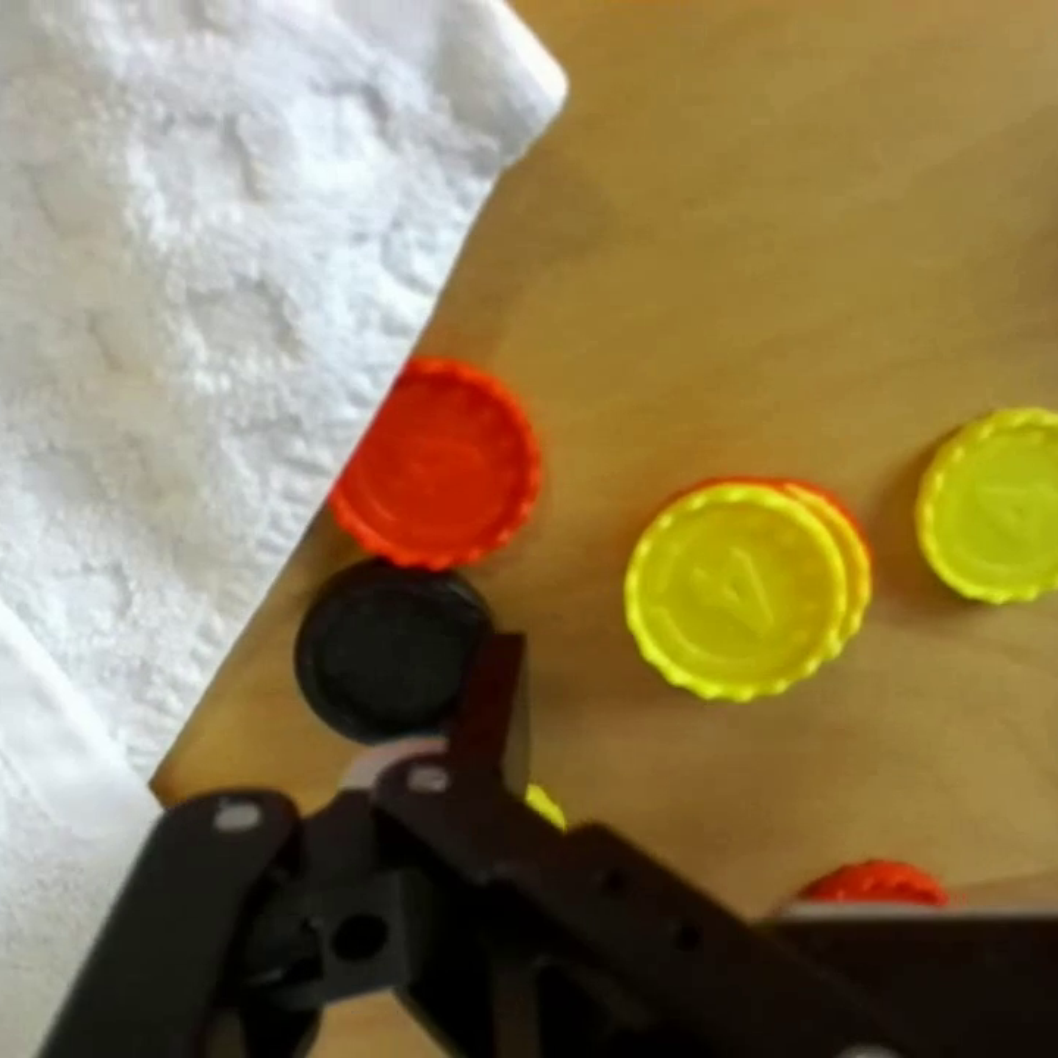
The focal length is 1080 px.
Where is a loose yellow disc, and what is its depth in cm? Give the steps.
Location: (1017, 507)
Edges: (1016, 407), (1016, 603)
Size in the image = 603 - 407 = 196 px
Real size ≈ 3.3 cm
Distance = focal length · real size / size in the image = 1080 · 3.3 / 196 = 18.2 cm
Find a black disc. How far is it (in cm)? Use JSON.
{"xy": [390, 651], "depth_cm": 16.9}
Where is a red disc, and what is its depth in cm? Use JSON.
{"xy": [440, 463], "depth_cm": 15.8}
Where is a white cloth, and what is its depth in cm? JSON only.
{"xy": [36, 294], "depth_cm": 13.7}
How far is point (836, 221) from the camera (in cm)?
15.5
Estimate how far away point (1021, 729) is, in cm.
19.2
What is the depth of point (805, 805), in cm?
19.3
